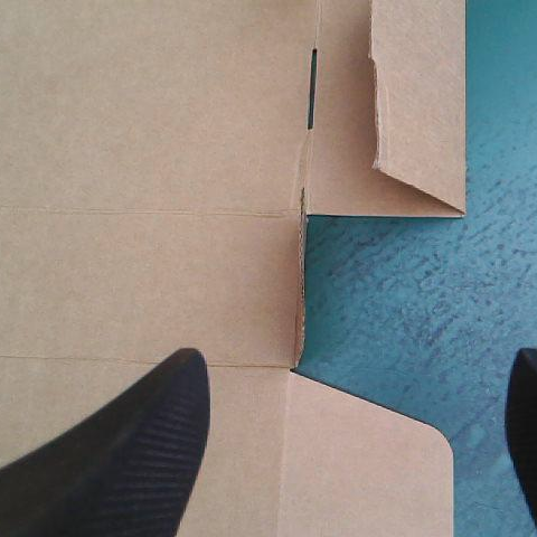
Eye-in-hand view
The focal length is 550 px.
**Question:** Determine the axial distance between the fingertips and the box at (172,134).
**Answer:** 278mm.

**Question:** So is the box left of the fingers, or right of them?
**Answer:** Left.

